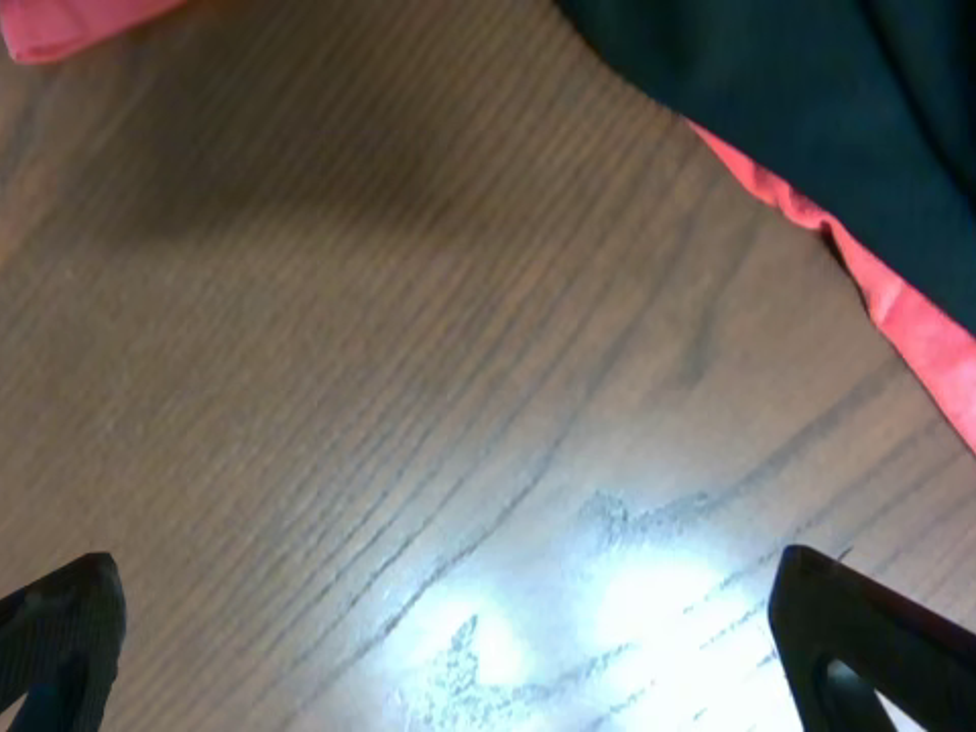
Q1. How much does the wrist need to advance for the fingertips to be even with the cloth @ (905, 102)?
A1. 12.3cm from the fingertips.

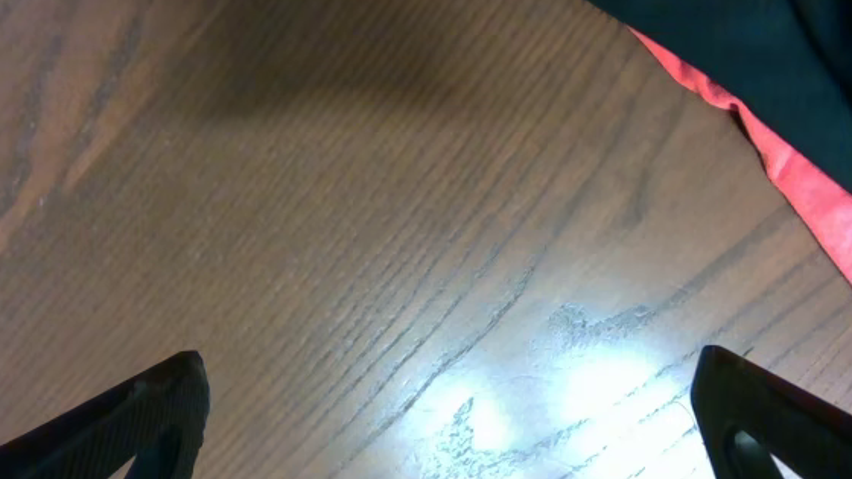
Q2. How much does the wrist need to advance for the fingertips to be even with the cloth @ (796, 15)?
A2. 12.3cm from the fingertips.

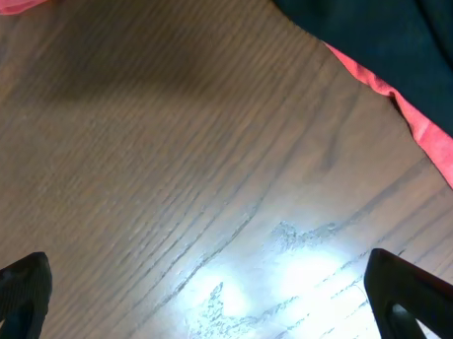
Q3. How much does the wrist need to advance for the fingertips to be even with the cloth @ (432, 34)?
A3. 12.3cm from the fingertips.

